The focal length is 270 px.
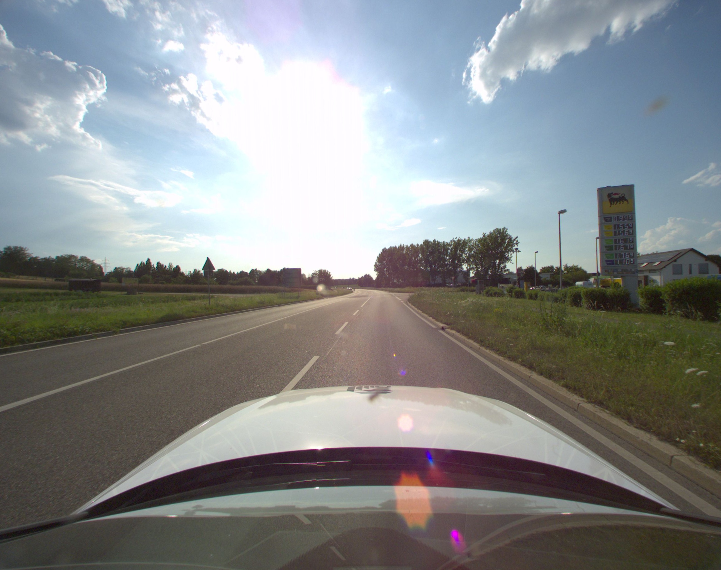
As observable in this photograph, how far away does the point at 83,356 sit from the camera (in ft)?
20.0

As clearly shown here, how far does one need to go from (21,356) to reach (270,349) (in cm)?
568

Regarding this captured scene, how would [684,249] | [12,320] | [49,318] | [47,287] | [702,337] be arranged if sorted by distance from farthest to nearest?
1. [684,249]
2. [47,287]
3. [49,318]
4. [12,320]
5. [702,337]

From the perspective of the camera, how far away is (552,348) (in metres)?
5.40

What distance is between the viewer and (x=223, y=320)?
43.8 ft

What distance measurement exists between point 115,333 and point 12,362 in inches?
128

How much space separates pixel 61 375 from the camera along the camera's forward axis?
4.70 metres

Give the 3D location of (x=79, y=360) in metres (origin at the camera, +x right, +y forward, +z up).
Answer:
(-6.21, 5.84, -1.64)

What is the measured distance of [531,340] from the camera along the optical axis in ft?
18.5

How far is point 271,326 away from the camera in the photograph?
36.0 ft

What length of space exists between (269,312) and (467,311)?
12217 millimetres

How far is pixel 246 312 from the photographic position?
56.8 ft

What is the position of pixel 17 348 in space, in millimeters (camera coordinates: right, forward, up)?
(-8507, 6586, -1556)

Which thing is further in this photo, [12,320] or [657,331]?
[12,320]

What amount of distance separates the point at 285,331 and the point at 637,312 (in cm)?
1625

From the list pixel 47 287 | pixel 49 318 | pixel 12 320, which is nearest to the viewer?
pixel 12 320

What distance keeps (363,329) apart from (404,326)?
1.69 meters

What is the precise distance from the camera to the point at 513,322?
905cm

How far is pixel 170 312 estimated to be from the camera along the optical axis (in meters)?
13.6

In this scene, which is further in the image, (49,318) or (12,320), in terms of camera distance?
(49,318)

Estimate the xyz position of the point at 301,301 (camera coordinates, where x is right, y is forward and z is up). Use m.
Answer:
(-7.10, 29.86, -2.02)

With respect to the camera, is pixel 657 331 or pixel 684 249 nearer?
pixel 657 331

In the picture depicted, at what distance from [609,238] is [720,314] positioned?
278 inches
